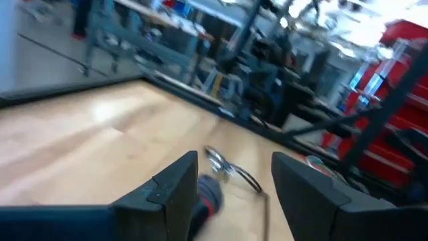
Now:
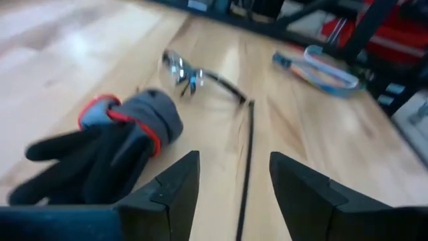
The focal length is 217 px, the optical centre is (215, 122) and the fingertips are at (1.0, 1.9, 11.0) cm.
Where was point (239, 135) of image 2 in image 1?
[258, 221]
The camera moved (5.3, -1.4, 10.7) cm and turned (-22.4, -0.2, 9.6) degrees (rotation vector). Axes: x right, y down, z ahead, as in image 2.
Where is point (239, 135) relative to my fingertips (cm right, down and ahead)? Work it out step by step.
In image 1: (258, 221)
Lens distortion: small
Corrected for the turn = (258, 221) rotated by (22.4, 0.2, -9.6) degrees = (263, 123)
Shift in x = 263 − 239 = 24 px
Pixels from centre = 263 − 215 = 48 px
Depth = (focal length × move right − pixels from centre × move ahead) / shift = (217 × 5.3 − 48 × 10.7) / 24 = (1150.1 − 513.6) / 24 = 636.5 / 24 = 26.5 cm
Right of the camera = (x − centre x) × depth / focal length = (239 − 215) × 26.5 / 217 = 2.9 cm
Down from the camera = (y − centre y) × depth / focal length = (135 − 122) × 26.5 / 217 = 1.6 cm
Offset = (right, down, depth) − fingertips = (2.9, 1.6, 26.5) − (1.0, 1.9, 11.0) = (1.9, -0.3, 15.5) cm
Between the fingers? no
